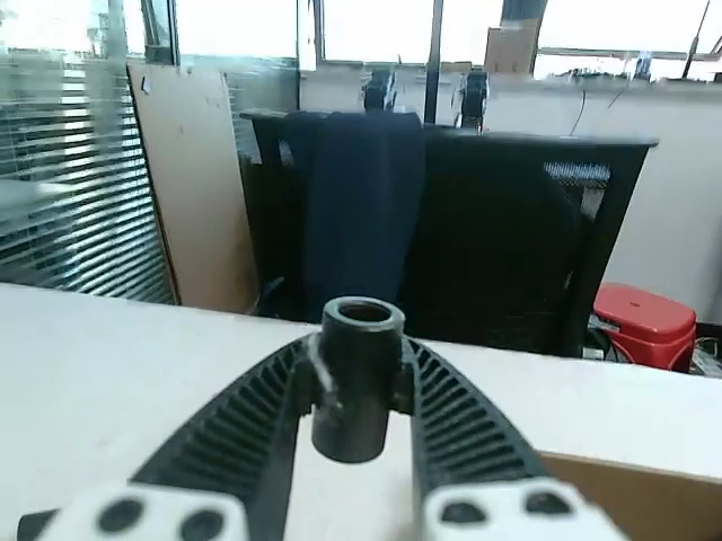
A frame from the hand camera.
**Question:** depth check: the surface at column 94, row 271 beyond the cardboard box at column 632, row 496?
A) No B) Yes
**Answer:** B

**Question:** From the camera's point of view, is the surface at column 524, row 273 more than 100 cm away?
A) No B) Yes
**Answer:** A

